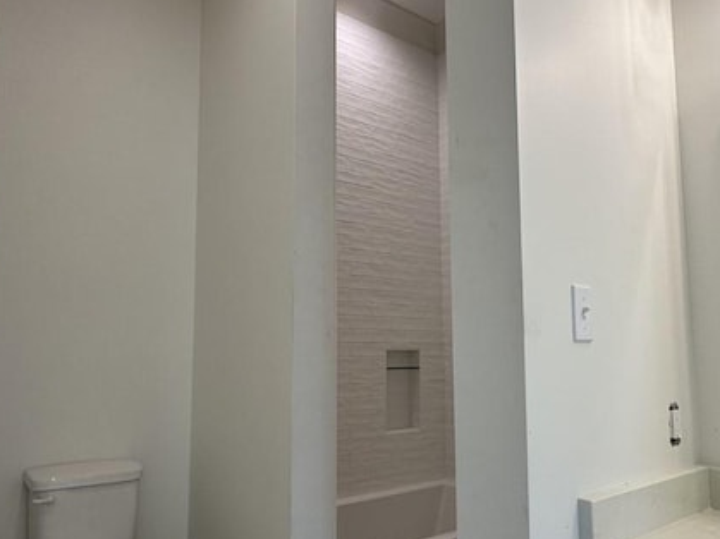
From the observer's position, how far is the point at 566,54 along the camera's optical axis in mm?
1268

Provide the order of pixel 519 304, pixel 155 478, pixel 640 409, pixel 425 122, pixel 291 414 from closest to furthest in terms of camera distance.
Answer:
pixel 519 304 → pixel 640 409 → pixel 291 414 → pixel 155 478 → pixel 425 122

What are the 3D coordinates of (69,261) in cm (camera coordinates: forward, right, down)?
(213, -109, -3)

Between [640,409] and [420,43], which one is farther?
[420,43]

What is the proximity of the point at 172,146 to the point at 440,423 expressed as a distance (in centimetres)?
193

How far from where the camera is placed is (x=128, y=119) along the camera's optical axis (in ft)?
7.64

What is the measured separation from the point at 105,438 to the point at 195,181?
111 cm

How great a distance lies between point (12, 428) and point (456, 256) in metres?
1.70

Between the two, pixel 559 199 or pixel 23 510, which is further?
pixel 23 510

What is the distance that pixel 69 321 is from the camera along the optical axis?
6.91 ft

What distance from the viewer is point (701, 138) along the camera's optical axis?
1633 mm

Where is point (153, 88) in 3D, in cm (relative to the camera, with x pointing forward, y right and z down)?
(241, -87, -76)

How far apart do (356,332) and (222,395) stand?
2.68 ft

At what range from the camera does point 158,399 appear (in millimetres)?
2274

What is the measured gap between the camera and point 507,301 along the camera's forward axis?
1.08m

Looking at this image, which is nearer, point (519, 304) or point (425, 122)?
point (519, 304)

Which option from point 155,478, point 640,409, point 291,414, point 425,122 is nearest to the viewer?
point 640,409

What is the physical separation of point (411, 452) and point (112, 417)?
148 cm

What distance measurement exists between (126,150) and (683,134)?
6.41 ft

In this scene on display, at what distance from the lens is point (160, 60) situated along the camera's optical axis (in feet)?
8.03

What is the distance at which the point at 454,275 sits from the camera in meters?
1.19

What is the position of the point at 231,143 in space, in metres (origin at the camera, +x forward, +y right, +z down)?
(2.24, -0.50, -0.49)

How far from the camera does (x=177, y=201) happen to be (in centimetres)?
242
